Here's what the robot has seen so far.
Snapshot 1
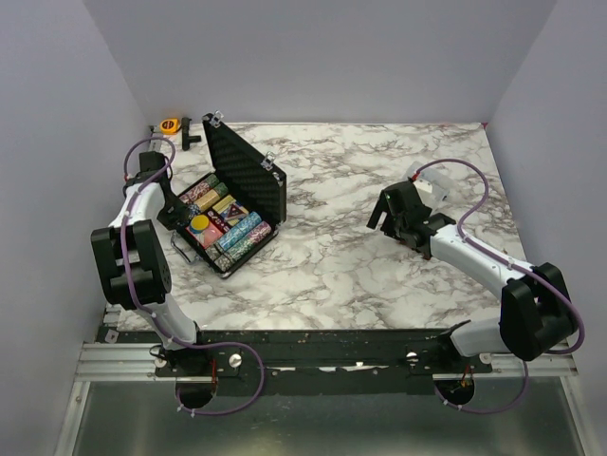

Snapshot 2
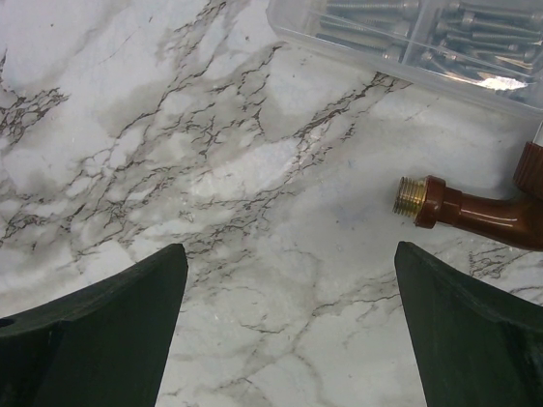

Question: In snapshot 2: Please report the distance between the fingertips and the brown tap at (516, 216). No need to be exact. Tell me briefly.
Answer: Around 11 cm to the brown tap at (516, 216).

